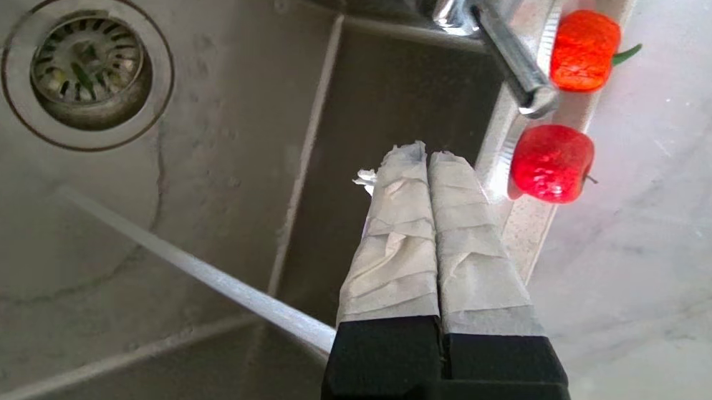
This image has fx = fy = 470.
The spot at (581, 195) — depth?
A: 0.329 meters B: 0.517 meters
B: 0.517 meters
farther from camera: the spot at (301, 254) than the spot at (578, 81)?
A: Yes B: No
A: Yes
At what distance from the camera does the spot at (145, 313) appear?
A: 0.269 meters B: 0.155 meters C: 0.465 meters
C: 0.465 meters
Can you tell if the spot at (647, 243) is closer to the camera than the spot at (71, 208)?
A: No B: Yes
A: No
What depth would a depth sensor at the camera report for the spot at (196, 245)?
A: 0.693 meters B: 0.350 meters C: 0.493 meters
C: 0.493 meters
